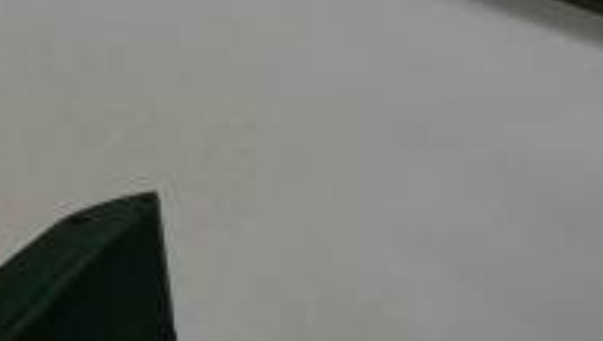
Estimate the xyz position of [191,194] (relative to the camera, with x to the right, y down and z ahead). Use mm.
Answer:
(-27, 6, 181)

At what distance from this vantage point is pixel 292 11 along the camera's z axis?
0.772ft

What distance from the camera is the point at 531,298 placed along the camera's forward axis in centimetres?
14.0

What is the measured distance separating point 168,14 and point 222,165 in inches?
3.27

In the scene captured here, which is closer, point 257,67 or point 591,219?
point 591,219

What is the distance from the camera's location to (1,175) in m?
0.20

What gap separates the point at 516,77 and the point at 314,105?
0.193 feet

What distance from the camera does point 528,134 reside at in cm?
17.5

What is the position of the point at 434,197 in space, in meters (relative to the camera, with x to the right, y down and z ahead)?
(0.033, 0.007, 0.165)

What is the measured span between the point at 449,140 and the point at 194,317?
77 mm

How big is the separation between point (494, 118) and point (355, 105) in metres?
0.04

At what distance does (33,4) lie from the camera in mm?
264

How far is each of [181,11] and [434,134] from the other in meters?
0.11

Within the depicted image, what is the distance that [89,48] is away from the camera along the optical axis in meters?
0.24

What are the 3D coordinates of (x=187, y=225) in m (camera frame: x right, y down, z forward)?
(-0.027, 0.013, 0.173)

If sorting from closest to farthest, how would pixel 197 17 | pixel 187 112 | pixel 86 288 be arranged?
pixel 86 288
pixel 187 112
pixel 197 17

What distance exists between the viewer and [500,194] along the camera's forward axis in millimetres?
162

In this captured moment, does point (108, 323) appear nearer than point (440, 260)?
Yes

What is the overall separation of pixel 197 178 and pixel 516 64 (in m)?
0.10

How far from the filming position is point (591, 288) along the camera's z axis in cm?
13.9

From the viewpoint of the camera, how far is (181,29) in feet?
0.78

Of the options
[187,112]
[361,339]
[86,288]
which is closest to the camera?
[86,288]

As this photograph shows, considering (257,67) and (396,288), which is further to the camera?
(257,67)
